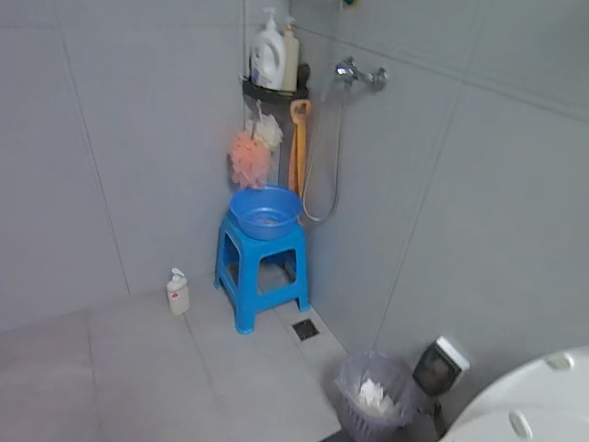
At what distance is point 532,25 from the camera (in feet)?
2.32

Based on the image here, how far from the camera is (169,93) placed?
5.146 feet

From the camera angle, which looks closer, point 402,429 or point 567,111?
point 567,111

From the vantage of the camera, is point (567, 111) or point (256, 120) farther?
point (256, 120)

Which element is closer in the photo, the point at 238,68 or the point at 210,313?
the point at 238,68

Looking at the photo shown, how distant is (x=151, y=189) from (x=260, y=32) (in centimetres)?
87.7

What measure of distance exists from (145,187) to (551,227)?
157.8 centimetres

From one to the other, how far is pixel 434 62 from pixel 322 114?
473 millimetres

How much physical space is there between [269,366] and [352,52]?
127.6cm

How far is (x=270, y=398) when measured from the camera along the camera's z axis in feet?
4.81

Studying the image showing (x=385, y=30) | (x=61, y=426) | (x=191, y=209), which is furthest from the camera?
(x=191, y=209)

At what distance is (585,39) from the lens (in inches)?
25.16

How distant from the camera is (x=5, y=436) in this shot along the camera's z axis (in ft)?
3.86

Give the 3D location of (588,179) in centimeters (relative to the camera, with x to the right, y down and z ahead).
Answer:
(55.4, -7.8, 70.9)

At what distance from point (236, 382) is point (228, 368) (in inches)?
3.24

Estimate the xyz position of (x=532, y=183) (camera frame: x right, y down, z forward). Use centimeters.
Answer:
(50.9, -8.1, 80.1)

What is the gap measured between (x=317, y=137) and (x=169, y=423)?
1223 mm

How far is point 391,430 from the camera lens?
4.176 feet

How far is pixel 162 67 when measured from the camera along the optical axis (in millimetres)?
1502

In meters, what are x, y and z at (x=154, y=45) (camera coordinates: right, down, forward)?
(-0.563, -0.703, 1.441)

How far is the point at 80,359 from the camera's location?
145.2cm

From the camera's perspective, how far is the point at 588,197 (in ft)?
2.35

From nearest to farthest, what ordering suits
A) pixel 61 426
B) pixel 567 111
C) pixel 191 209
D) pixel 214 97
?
pixel 567 111, pixel 61 426, pixel 214 97, pixel 191 209
